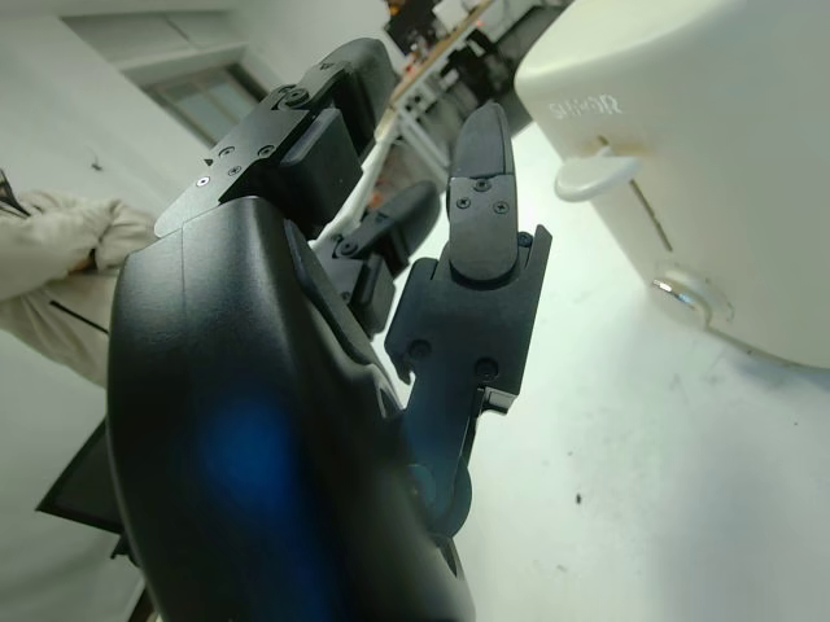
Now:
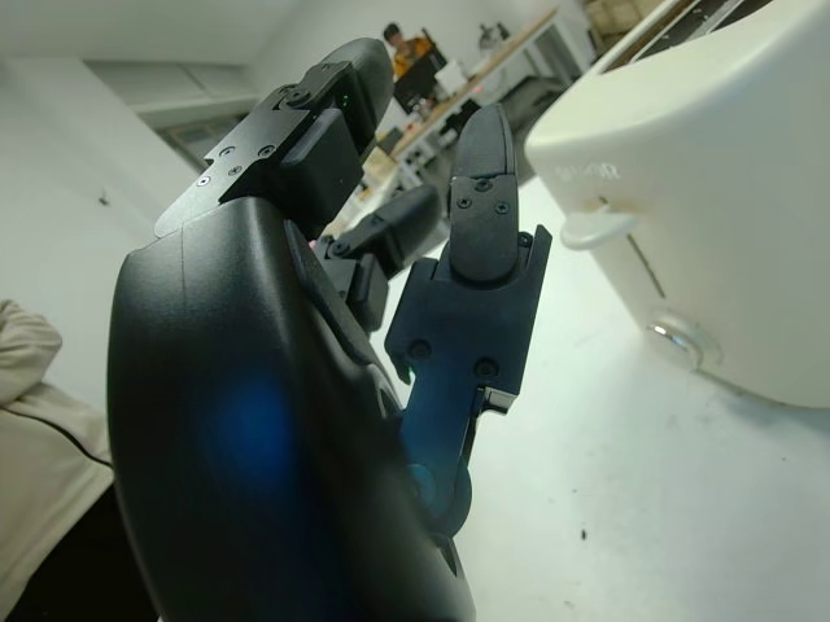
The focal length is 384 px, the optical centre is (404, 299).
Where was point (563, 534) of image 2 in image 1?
[557, 497]
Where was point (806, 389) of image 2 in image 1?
[824, 349]
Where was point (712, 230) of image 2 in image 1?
[728, 172]
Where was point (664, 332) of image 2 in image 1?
[670, 289]
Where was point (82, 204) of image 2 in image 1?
[76, 171]
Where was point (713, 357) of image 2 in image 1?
[724, 314]
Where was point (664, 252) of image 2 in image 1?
[672, 199]
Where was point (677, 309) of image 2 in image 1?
[685, 263]
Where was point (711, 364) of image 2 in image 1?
[721, 322]
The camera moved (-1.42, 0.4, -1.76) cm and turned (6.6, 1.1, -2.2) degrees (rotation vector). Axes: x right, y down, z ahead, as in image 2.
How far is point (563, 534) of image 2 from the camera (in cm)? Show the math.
In image 1: (557, 497)
Lens distortion: small
With the camera's turn undone = (557, 497) rotated by (-6.6, -1.1, 2.2) degrees = (550, 561)
Parallax in y = 561 - 534 = 27 px
Pixels from centre = 561 - 299 = 262 px
Depth = (focal length * move down - pixels from centre * move ahead) / parallax = (384 * 0.4 - 262 * (-1.76)) / 27 = (153.6 - (-461.12)) / 27 = 614.72 / 27 = 22.8 cm
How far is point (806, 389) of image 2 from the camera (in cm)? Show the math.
In image 1: (824, 349)
Lens distortion: too large to triangulate
Depth by eye ~ 17.4 cm
